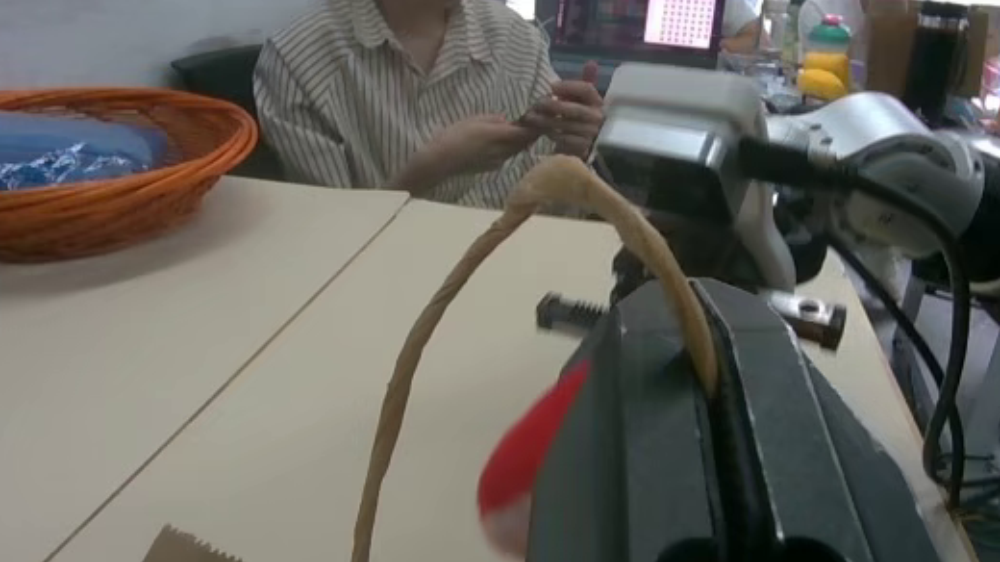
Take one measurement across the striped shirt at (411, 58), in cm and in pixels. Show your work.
True size ≈ 35.8 cm
Edges: (267, 138), (504, 7)
Size in pixels = √((504 - 267)² + (138 - 7)²) = 271 px
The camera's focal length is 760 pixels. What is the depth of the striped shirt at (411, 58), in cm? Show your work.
Distance from the camera = focal length · true size / size in pixels = 760 · 35.8 / 271 = 100.4 cm
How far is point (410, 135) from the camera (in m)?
0.966
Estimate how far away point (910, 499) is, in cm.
6.3
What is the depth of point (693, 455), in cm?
6.2
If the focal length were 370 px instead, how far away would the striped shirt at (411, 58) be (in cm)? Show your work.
Distance from the camera = focal length · true size / size in pixels = 370 · 35.8 / 271 = 48.9 cm
